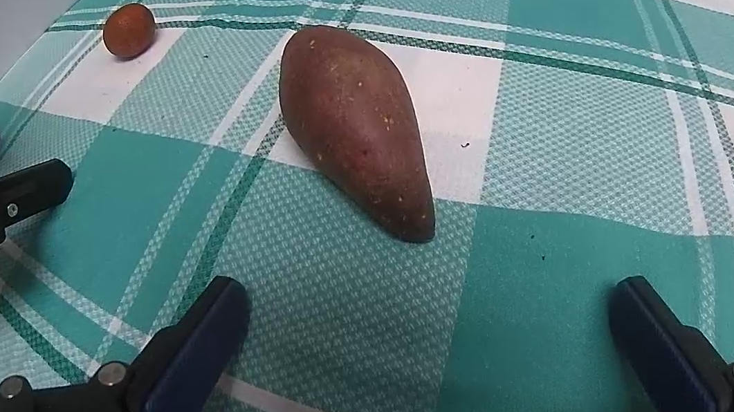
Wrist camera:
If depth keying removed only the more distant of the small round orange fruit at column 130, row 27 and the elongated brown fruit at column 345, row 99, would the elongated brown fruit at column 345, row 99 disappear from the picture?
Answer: No.
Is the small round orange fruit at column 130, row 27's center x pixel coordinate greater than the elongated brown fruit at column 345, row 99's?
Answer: No.
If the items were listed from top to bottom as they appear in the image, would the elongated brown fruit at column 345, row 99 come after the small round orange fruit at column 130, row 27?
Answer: Yes.
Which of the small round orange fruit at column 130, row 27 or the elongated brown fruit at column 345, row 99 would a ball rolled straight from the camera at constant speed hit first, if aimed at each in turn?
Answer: The elongated brown fruit.
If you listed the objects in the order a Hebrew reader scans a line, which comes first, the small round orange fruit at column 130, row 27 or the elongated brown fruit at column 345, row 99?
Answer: The elongated brown fruit.
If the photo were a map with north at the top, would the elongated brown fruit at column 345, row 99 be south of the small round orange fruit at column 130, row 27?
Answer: Yes.
